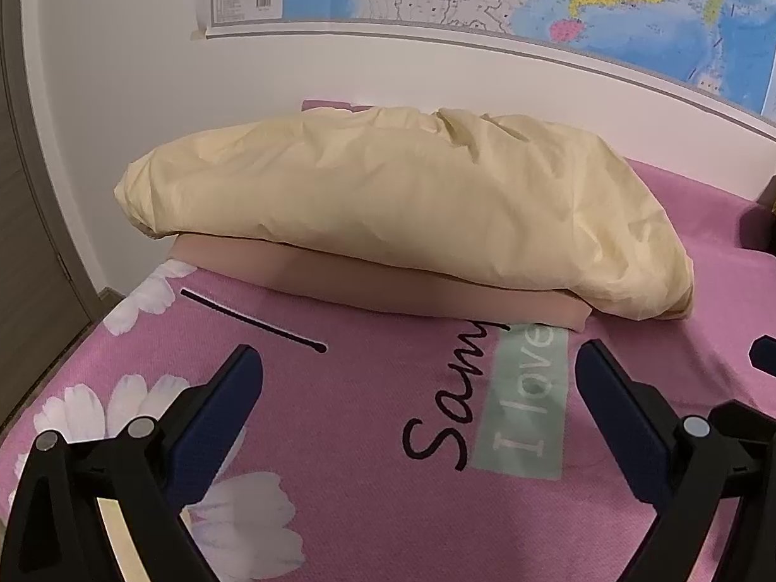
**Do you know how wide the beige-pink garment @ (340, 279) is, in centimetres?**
3.0 centimetres

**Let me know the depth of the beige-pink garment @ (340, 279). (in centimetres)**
23.8 centimetres

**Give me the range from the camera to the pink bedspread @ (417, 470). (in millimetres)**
163 millimetres

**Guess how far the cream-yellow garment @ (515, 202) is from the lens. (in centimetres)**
22.7 centimetres

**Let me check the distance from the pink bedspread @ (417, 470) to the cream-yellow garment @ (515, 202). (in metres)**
0.160 metres

